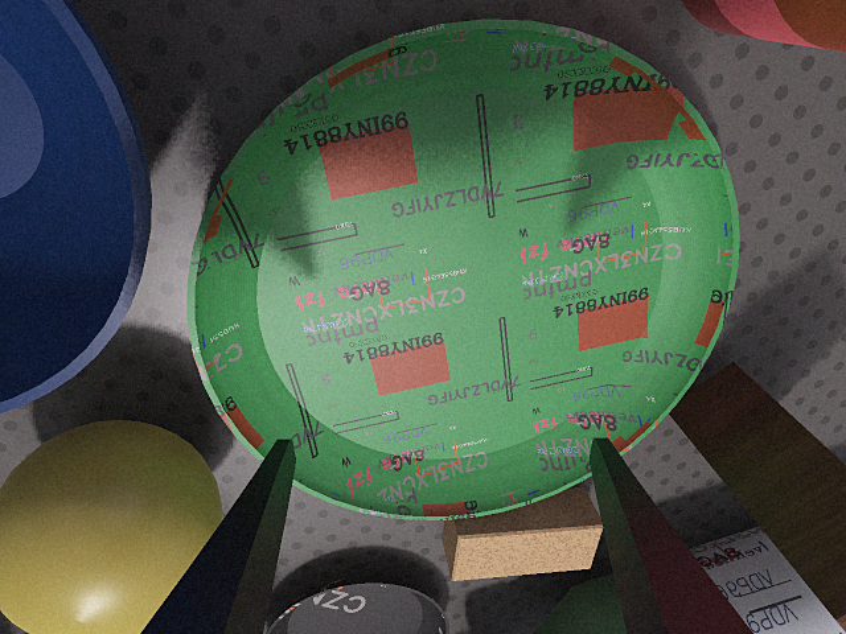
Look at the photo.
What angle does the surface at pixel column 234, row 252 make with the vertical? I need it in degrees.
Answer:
54°.
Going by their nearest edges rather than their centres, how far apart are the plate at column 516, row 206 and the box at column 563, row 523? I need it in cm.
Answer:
0.5 cm.
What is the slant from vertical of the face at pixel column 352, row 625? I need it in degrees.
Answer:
90°.
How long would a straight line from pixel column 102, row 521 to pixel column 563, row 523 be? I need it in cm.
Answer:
14.3 cm.
